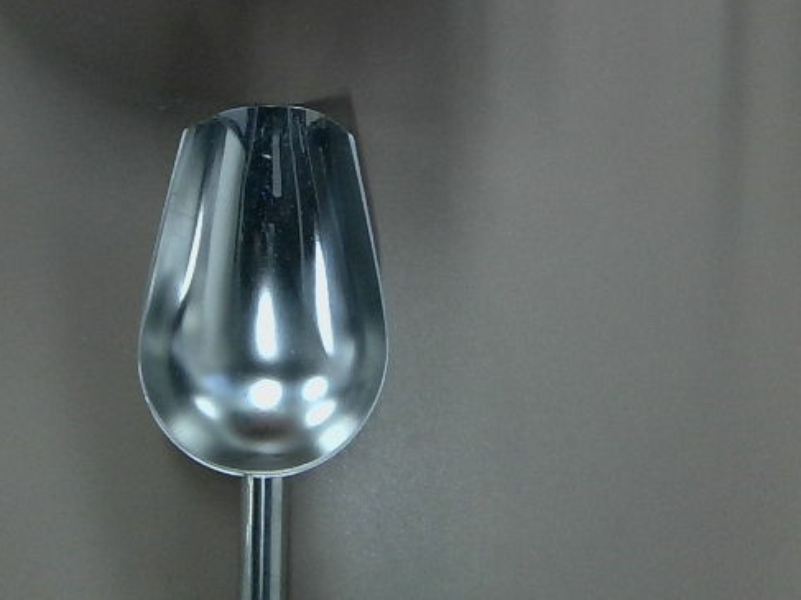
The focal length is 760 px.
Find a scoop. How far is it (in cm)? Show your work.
Position in the image: (263, 324)
Edges: (138, 353), (385, 353)
Span in pixels = 385 - 138 = 247 px
True span: about 9.7 cm
Depth = focal length * true span / span in pixels = 760 * 9.7 / 247 = 29.8 cm
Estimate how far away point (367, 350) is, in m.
0.304
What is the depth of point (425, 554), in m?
0.337
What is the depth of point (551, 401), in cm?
33.4
